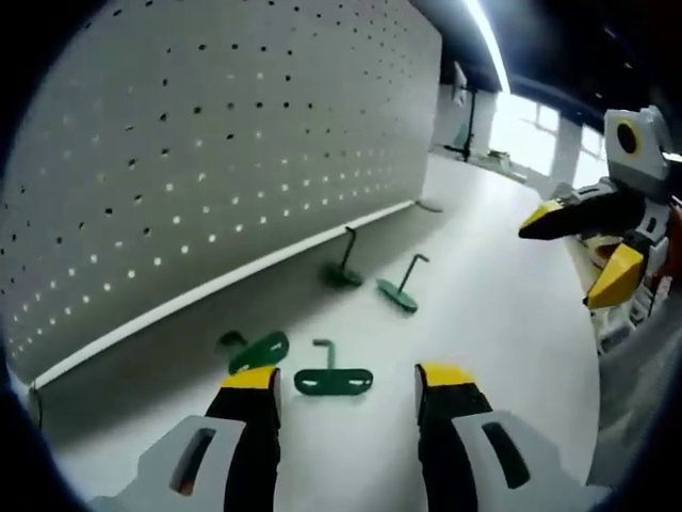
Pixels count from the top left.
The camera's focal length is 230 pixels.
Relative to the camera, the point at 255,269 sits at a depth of 21.4 centimeters.
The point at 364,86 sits 20.1 centimeters from the camera.
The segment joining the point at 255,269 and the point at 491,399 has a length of 23.4 centimeters.
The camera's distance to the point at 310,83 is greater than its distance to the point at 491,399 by 4.7 centimeters.
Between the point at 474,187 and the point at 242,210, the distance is 76.1 centimeters.
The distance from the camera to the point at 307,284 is 20.4 centimeters.
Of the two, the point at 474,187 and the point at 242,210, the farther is the point at 474,187.
